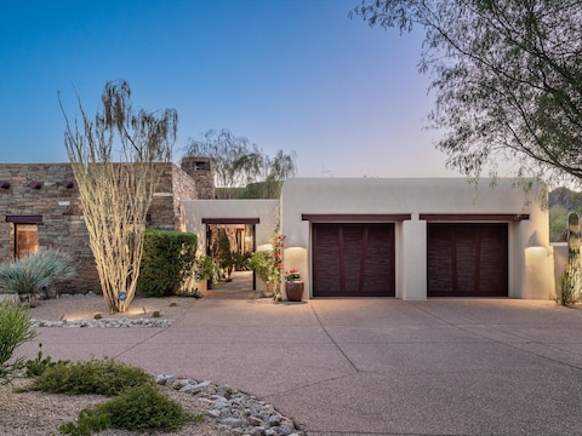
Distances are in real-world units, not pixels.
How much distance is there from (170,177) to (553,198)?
18566mm

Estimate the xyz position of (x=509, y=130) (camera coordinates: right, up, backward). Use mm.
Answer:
(4087, 1648, -8665)

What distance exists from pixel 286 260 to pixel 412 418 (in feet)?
26.8

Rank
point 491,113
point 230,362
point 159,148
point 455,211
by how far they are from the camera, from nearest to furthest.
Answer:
point 230,362 < point 491,113 < point 159,148 < point 455,211

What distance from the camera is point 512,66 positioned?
25.1ft

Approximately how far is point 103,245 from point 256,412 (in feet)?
23.4

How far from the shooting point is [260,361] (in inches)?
231

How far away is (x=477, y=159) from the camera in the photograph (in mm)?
9086

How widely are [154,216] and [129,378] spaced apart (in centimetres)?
936

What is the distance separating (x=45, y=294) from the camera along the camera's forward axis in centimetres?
1192

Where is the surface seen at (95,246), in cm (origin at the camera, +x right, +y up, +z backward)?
(-437, -64, -976)

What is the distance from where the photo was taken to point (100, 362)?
15.0 ft

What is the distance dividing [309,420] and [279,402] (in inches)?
20.2

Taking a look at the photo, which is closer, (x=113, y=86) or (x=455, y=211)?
(x=113, y=86)

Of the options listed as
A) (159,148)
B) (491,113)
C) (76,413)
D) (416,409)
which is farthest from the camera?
(159,148)

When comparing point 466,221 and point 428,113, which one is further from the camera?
point 466,221

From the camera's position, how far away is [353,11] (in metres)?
7.45

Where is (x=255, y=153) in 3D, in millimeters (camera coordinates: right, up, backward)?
(-1756, 3141, -21669)

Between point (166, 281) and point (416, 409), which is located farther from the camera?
point (166, 281)

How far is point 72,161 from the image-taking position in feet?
31.7

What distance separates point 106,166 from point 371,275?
760 cm

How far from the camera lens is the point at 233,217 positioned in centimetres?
1380

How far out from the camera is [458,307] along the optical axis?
11096mm
